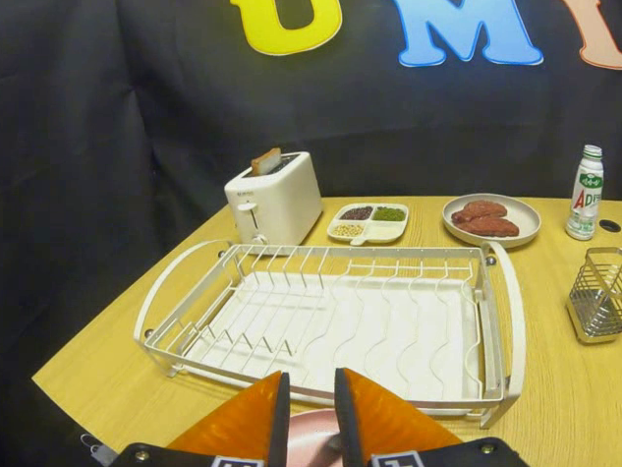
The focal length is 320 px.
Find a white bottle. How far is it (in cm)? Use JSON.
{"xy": [579, 231], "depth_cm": 44.2}
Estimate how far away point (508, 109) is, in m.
0.583
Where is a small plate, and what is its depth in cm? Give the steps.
Location: (352, 231)
Endpoints: (329, 224), (406, 224)
Apparent span = 406 - 329 = 77 px
True span ≈ 15.8 cm
Distance from the camera = focal length · true span / apparent span = 320 · 15.8 / 77 = 65.7 cm
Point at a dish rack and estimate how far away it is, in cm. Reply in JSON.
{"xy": [299, 310], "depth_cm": 44.2}
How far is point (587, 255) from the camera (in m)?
0.279
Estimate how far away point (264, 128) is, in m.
0.808
